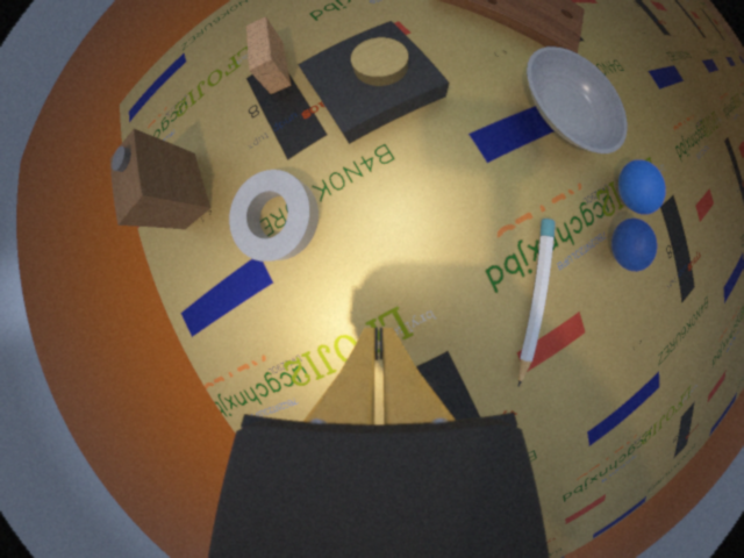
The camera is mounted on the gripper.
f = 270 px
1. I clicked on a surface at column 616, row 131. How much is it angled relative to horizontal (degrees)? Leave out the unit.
61
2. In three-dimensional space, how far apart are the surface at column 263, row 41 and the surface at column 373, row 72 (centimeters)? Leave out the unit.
9.2
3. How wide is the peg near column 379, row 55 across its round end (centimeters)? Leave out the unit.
3.7
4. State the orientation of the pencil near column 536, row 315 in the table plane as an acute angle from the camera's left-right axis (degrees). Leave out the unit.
84
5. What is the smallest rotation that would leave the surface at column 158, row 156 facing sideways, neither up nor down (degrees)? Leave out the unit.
0
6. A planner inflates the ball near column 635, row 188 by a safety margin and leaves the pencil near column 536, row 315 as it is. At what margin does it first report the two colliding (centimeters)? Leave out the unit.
7.1
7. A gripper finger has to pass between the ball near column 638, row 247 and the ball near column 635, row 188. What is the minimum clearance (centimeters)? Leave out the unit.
0.6
